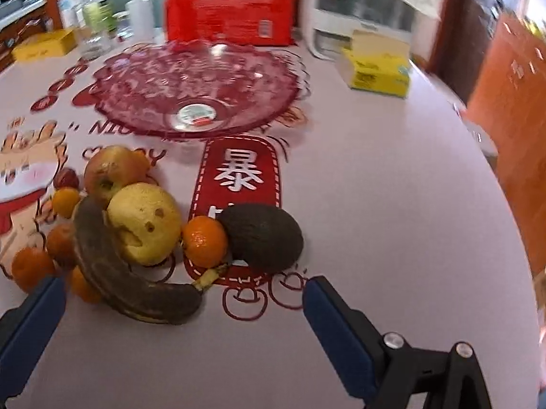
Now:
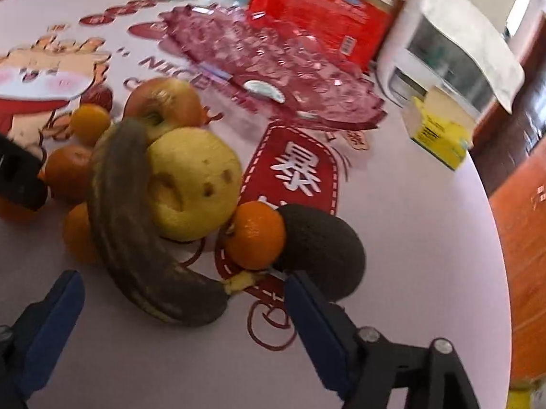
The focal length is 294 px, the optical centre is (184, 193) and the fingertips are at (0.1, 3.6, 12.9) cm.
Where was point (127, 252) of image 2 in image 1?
[110, 285]
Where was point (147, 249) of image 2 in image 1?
[122, 279]
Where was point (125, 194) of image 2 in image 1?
[97, 250]
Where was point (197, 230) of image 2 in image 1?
[156, 255]
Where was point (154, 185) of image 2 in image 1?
[119, 234]
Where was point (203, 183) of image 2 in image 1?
[145, 224]
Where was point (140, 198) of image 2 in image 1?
[108, 249]
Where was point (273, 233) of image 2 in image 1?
[214, 237]
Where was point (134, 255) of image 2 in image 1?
[115, 286]
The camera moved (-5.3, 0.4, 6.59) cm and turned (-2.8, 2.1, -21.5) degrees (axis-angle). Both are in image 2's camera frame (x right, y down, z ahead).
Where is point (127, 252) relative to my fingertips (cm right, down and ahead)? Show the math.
Match in image 1: (110, 285)
Lens distortion: too large to triangulate
Depth ≈ 13.5 cm
Right of the camera = (x − centre x) × depth / focal length = (127 − 184) × 13.5 / 294 = -2.6 cm
Down from the camera = (y − centre y) × depth / focal length = (252 − 193) × 13.5 / 294 = 2.7 cm
Offset = (right, down, depth) − fingertips = (-2.6, 2.7, 13.5) − (0.1, 3.6, 12.9) = (-2.7, -0.9, 0.6) cm
Would the fingertips close on that exact spot? maybe
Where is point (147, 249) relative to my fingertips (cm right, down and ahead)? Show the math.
Match in image 1: (122, 279)
Lens distortion: too large to triangulate
Depth ≈ 14.1 cm
Right of the camera = (x − centre x) × depth / focal length = (147 − 184) × 14.1 / 294 = -1.8 cm
Down from the camera = (y − centre y) × depth / focal length = (249 − 193) × 14.1 / 294 = 2.7 cm
Offset = (right, down, depth) − fingertips = (-1.8, 2.7, 14.1) − (0.1, 3.6, 12.9) = (-1.9, -0.9, 1.2) cm
Would the fingertips close on that exact spot? maybe
